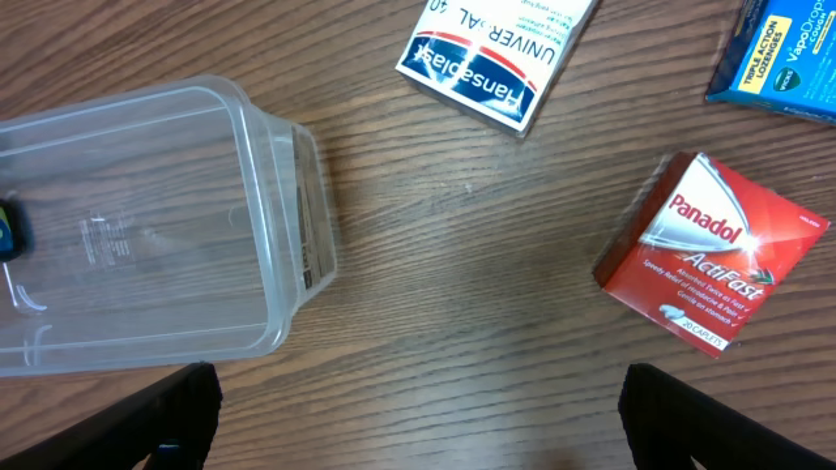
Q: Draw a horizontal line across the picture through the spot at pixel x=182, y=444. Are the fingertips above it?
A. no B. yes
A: B
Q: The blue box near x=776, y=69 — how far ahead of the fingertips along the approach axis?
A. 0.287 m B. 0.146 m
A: B
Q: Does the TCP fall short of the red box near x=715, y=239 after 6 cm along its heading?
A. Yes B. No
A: A
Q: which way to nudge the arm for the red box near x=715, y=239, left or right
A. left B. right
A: B
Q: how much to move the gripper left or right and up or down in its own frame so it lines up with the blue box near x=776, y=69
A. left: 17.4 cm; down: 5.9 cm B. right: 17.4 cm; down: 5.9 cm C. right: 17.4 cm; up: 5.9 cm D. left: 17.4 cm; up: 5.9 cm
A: C
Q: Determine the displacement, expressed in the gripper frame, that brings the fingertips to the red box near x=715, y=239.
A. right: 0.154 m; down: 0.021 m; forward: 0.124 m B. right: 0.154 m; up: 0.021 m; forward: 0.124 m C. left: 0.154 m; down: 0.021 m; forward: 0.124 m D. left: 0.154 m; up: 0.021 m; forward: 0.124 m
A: A
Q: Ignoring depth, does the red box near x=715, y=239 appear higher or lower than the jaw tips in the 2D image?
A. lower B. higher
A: B
